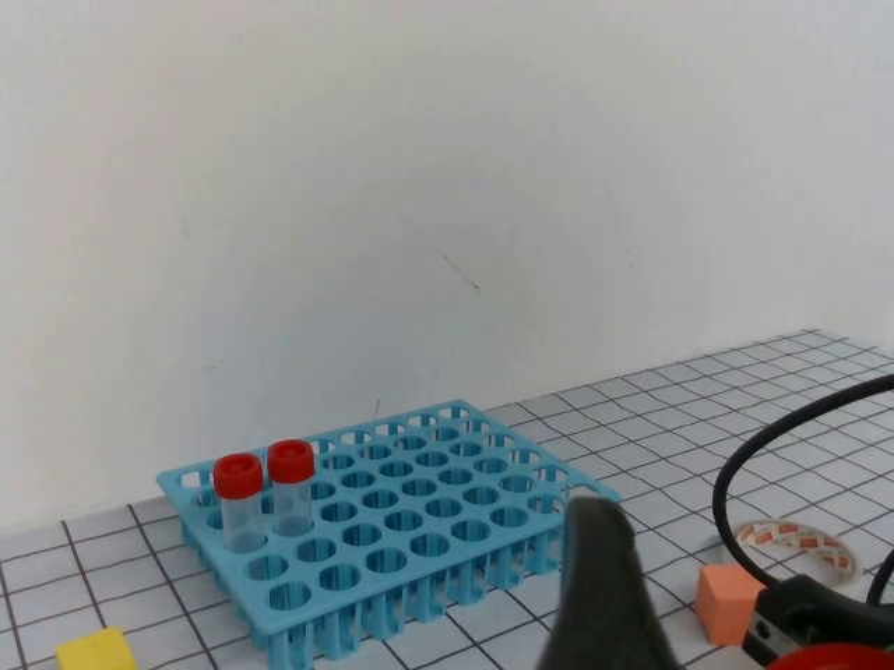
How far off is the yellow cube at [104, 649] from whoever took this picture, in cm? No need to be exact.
49
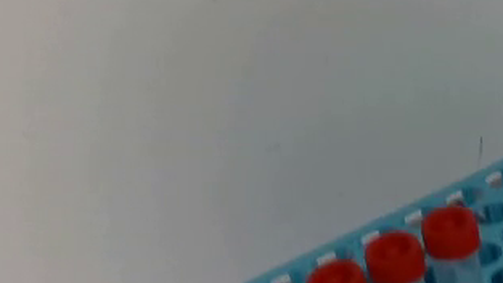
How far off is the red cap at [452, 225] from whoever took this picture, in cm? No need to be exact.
52
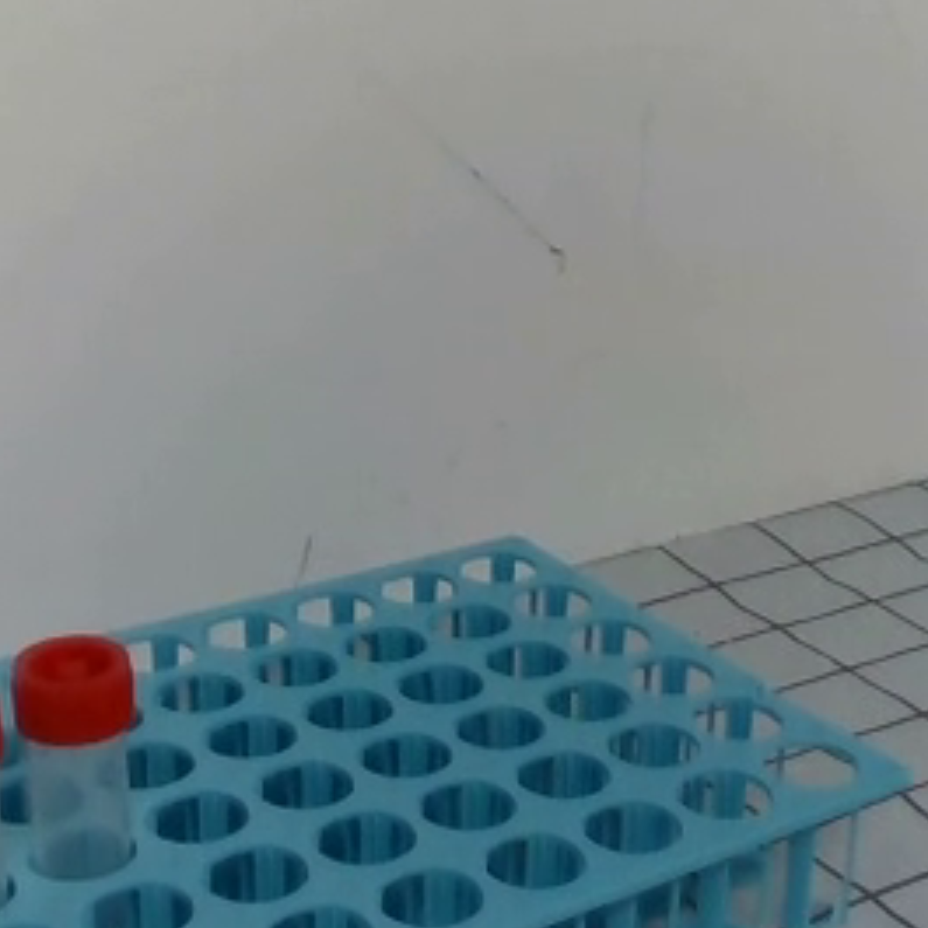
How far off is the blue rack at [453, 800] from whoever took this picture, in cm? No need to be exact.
61
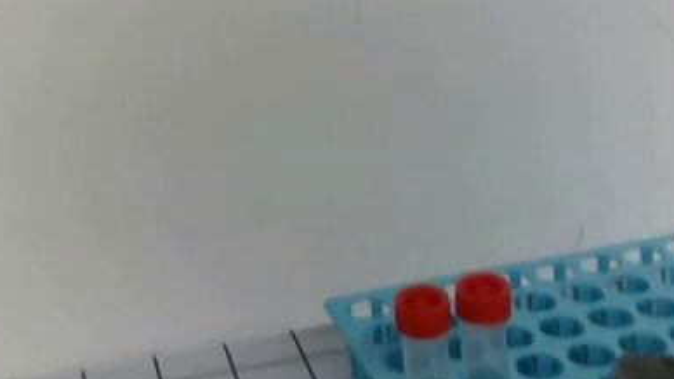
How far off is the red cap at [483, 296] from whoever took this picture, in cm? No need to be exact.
57
